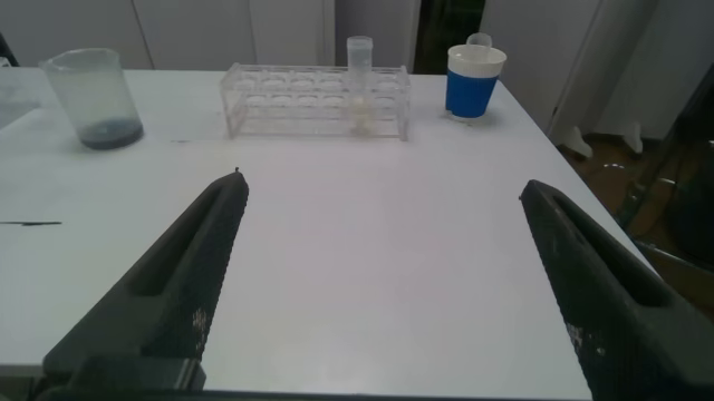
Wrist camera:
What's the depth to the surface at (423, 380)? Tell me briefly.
It's about 0.244 m away.
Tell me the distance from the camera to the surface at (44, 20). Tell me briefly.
I'd say 1.190 m.
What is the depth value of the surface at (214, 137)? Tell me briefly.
About 0.482 m from the camera.
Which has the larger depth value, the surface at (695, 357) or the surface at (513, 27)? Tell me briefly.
I think the surface at (513, 27).
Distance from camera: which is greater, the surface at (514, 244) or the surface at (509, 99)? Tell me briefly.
The surface at (509, 99).
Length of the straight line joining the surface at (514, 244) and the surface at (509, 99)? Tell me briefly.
Roughly 0.340 m.
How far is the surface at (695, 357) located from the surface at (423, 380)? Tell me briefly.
That's roughly 0.202 m.
